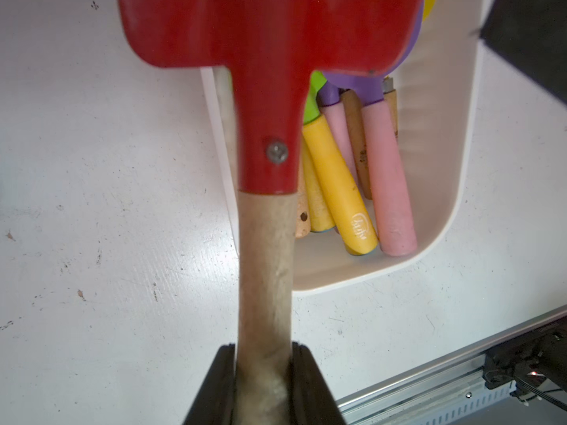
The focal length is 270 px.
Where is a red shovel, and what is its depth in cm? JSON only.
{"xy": [273, 27], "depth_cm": 6.4}
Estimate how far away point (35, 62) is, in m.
0.16
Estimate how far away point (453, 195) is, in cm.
18.8
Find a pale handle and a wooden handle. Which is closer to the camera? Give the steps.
Pale handle: at (398, 237), depth ≈ 18.8 cm
Wooden handle: at (265, 212), depth ≈ 7.7 cm
Compare the depths: 7.7 < 18.8
Closer to the camera: wooden handle
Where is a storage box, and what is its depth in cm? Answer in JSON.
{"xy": [437, 75], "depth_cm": 18.4}
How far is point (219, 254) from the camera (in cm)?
23.3
